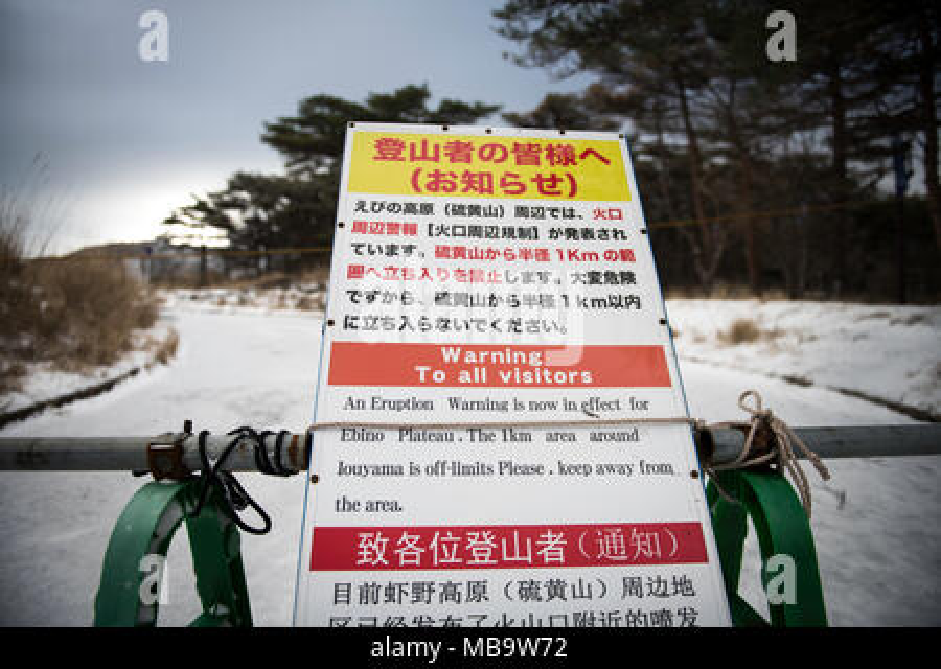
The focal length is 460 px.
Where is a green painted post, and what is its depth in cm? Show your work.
Position in the image: (155, 540)
Endpoints: (105, 561), (241, 557)
Size in the image = √((241 − 105)² + (561 − 557)²) = 136 px
Actual size ≈ 23.6 cm
Distance = focal length × actual size ÷ size in the image = 460 × 23.6 ÷ 136 = 79.8 cm
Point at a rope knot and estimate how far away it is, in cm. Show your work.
Position in the image: (772, 446)
Endpoints: (739, 396), (810, 515)
Size in the image = √((810 − 739)² + (515 − 396)²) = 139 px
Actual size ≈ 25.0 cm
Distance = focal length × actual size ÷ size in the image = 460 × 25.0 ÷ 139 = 82.7 cm
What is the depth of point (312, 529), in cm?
75.5
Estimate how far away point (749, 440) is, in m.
0.827
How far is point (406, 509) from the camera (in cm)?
77.6
